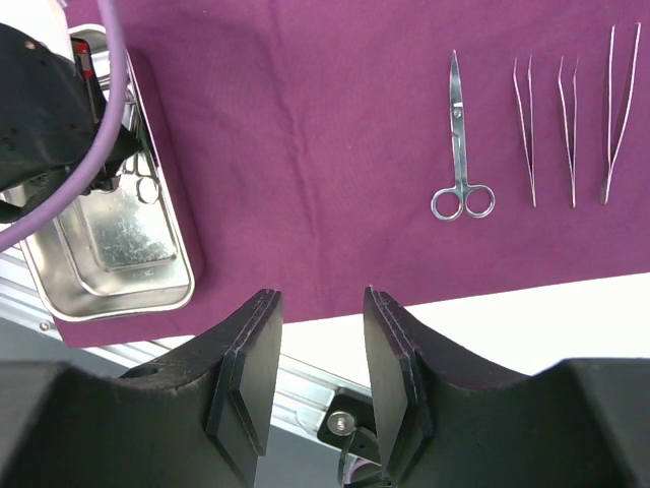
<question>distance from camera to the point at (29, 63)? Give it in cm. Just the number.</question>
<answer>16.1</answer>
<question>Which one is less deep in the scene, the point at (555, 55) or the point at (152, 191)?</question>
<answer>point at (555, 55)</answer>
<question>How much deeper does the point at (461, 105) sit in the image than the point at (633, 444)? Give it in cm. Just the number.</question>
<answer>29.4</answer>
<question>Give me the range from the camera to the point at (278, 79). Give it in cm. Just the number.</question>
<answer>33.5</answer>
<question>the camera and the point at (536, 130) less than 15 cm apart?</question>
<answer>No</answer>
